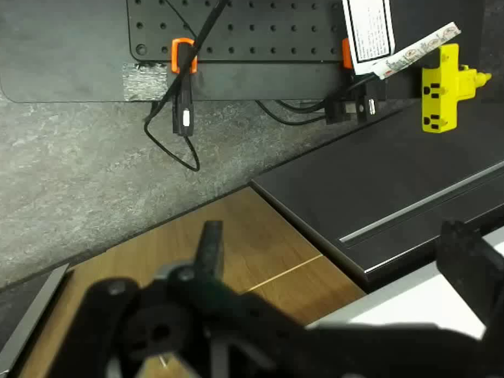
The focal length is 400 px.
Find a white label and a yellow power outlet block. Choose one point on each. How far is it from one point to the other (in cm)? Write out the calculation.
White label: pixel (370, 23), depth: about 46.4 cm
Yellow power outlet block: pixel (452, 81), depth: about 49.6 cm
Offset in the image plane: about 12.7 cm
Depth offset = 49.6 - 46.4 = 3.2 cm
Distance = sqrt(offset in the image plane^2 + depth offset^2) = sqrt(12.7^2 + 3.2^2) = 13.1 cm
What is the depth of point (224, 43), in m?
0.467
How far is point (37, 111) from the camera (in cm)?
115.0
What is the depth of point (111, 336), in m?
0.090
